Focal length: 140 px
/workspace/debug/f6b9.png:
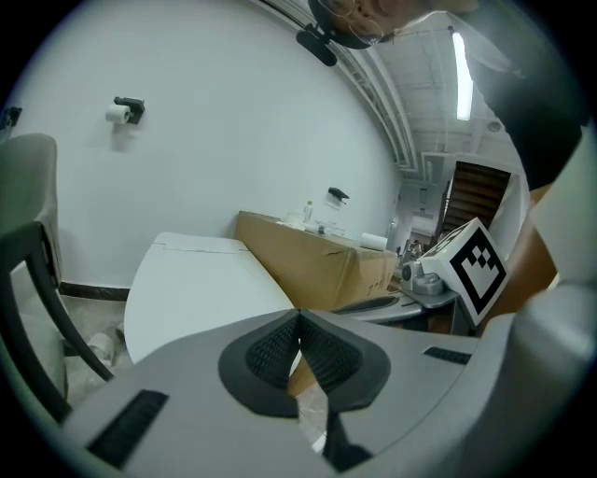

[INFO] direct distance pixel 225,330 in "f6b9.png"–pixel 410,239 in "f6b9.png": 4.91 m
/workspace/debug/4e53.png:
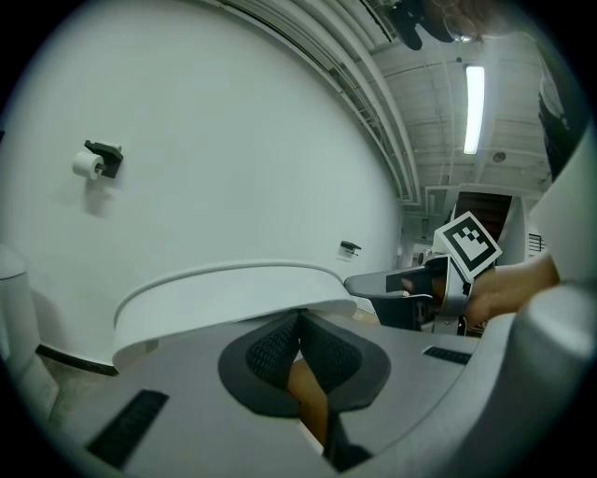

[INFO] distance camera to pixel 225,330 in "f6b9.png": 0.07 m
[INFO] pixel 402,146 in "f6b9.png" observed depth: 1.90 m
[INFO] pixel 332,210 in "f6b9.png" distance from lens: 1.52 m
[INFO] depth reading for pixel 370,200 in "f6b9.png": 2.11 m
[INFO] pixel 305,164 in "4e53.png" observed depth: 0.91 m
